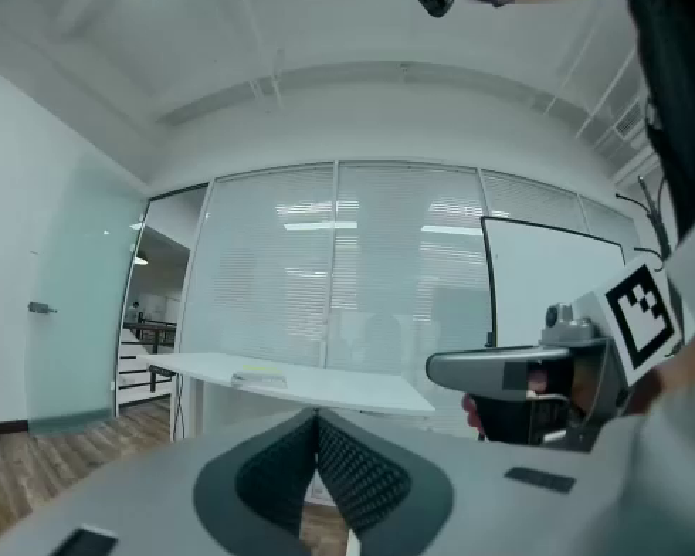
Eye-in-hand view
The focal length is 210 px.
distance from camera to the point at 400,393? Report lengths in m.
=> 0.72 metres or so.
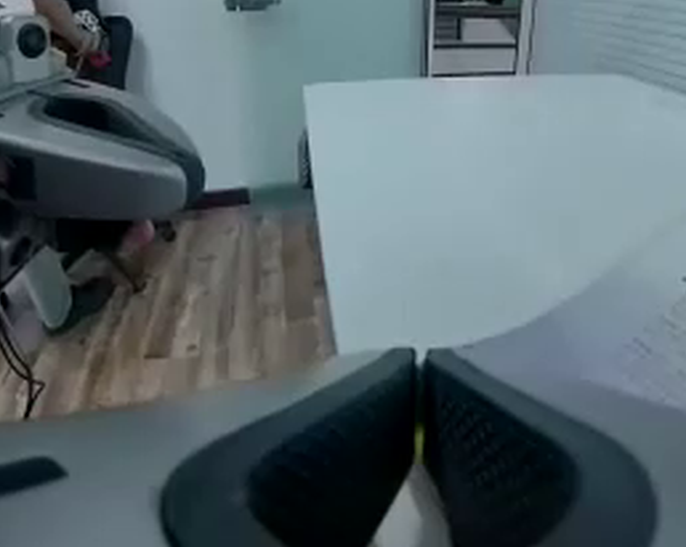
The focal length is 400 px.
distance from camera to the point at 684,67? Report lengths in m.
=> 0.45 metres or so.
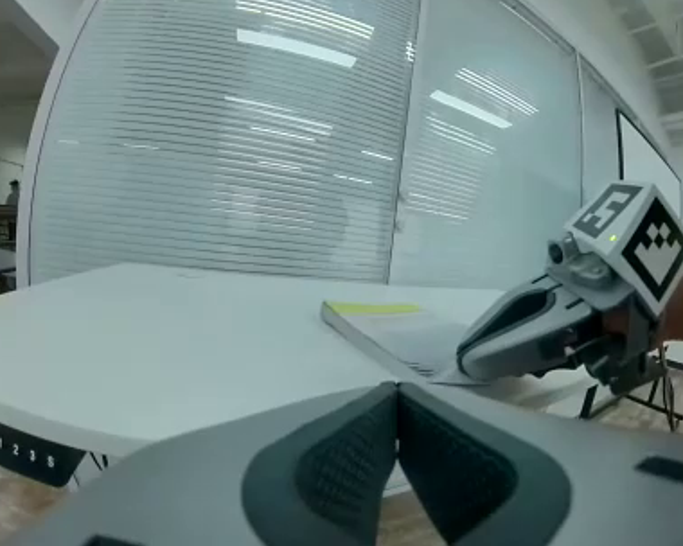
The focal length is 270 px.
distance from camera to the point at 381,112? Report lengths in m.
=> 0.75 metres or so.
